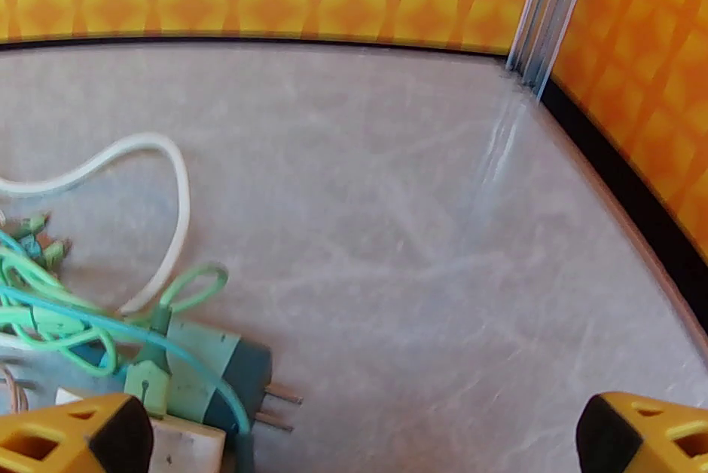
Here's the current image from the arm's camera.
Distance from the fingertips to the teal plug at (x=218, y=366): 8.3cm.
